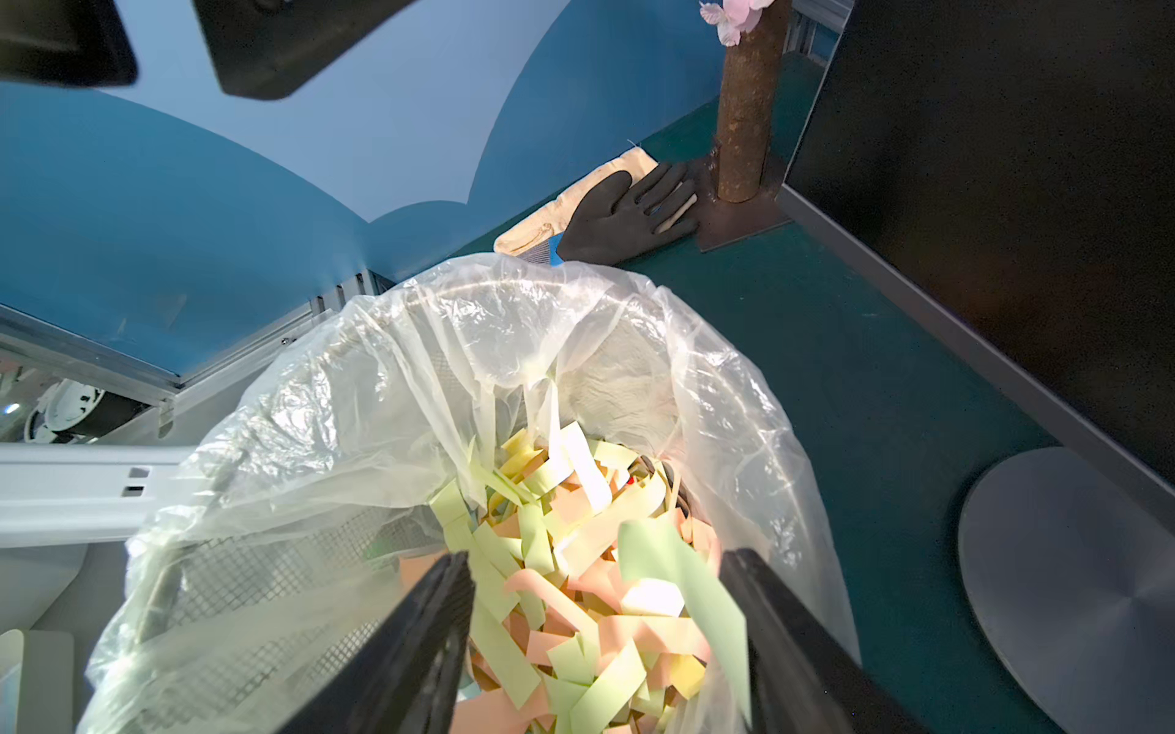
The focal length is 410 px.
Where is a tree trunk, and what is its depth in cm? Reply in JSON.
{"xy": [756, 57], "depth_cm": 36.2}
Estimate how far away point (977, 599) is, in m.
0.305
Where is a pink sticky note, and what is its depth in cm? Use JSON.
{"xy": [544, 640], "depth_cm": 26.4}
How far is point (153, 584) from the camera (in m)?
0.148
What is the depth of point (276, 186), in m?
0.479
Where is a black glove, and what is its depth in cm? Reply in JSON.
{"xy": [617, 218], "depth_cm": 51.8}
